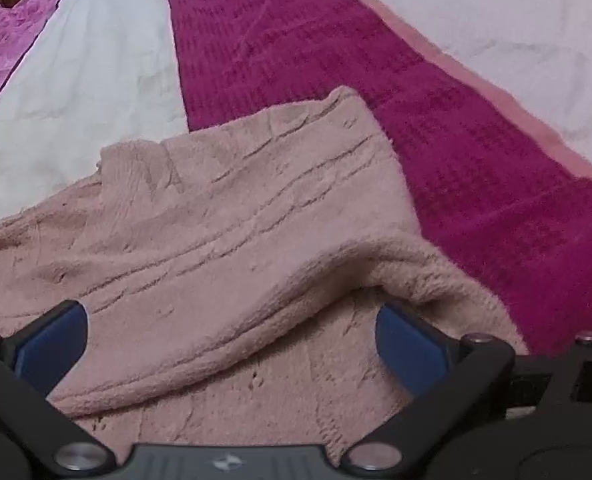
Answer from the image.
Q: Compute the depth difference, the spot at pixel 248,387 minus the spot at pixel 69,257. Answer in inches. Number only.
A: -3.8
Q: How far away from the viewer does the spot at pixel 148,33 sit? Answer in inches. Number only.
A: 21.2
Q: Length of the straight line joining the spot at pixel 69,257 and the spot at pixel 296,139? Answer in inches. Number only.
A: 6.1
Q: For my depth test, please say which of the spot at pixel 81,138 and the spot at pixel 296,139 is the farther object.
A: spot at pixel 81,138
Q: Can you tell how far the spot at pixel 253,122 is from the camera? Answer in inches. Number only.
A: 12.8
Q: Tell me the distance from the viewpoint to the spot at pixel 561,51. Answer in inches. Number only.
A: 10.8
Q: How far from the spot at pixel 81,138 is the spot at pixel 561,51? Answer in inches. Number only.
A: 15.4
